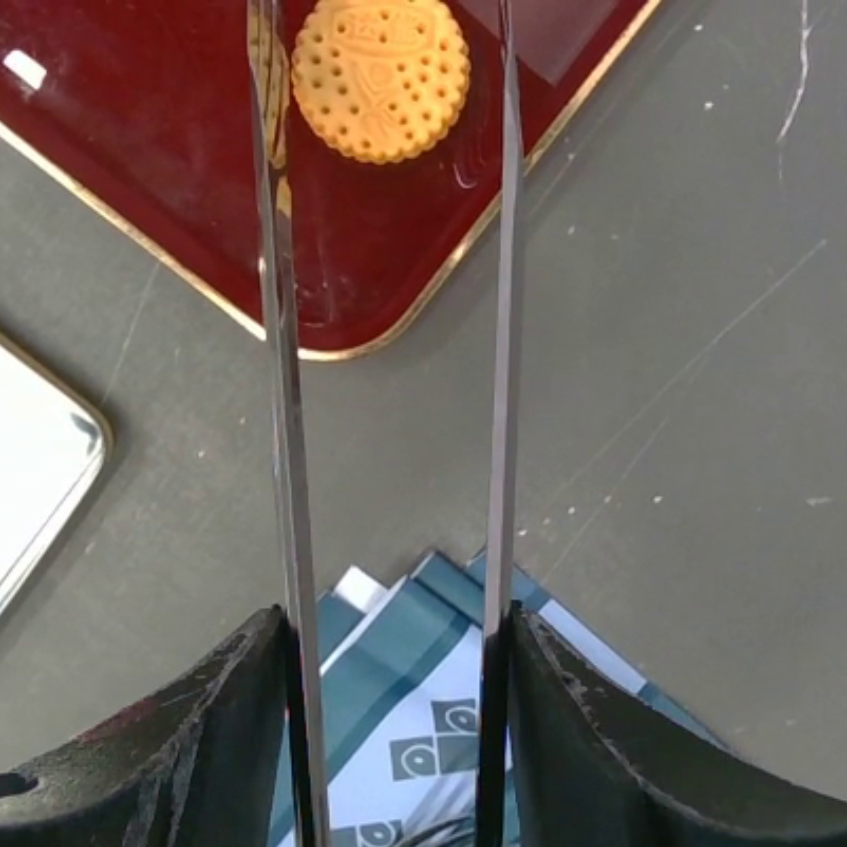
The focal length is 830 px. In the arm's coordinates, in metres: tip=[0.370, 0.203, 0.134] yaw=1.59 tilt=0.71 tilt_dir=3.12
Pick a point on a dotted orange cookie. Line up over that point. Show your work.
Dotted orange cookie: at (379, 64)
Going straight down, the gripper lands at: (388, 518)
Offset right in the picture ≈ -0.004 m
Offset up in the picture ≈ 0.129 m
Picture right, in the arm's axes = (cos(yaw), sin(yaw)) = (cos(1.59), sin(1.59)) = (-0.019, 1.000)
Picture up, in the arm's axes = (-sin(yaw), cos(yaw)) = (-1.000, -0.019)
Move = offset right * picture right + offset up * picture up = -0.004 * (-0.019, 1.000) + 0.129 * (-1.000, -0.019) = (-0.129, -0.006) m
Target = tip + move = (0.370, 0.203) + (-0.129, -0.006) = (0.241, 0.197) m
Length of the move = sqrt((-0.129)^2 + (-0.006)^2) = 0.129 m
Lined up to begin with (within 0.02 m)? 0.129 >= 0.02, so no
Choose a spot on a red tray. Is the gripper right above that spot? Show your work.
Red tray: at (125, 96)
Going straight down, the gripper lands at: (388, 518)
Offset right in the picture ≈ -0.076 m
Offset up in the picture ≈ 0.123 m
Picture right, in the arm's axes = (cos(yaw), sin(yaw)) = (cos(1.59), sin(1.59)) = (-0.019, 1.000)
Picture up, in the arm's axes = (-sin(yaw), cos(yaw)) = (-1.000, -0.019)
Move = offset right * picture right + offset up * picture up = -0.076 * (-0.019, 1.000) + 0.123 * (-1.000, -0.019) = (-0.122, -0.078) m
Target = tip + move = (0.370, 0.203) + (-0.122, -0.078) = (0.248, 0.125) m
Length of the move = sqrt((-0.122)^2 + (-0.078)^2) = 0.145 m
Lined up (within 0.02 m)? 0.145 >= 0.02, so no
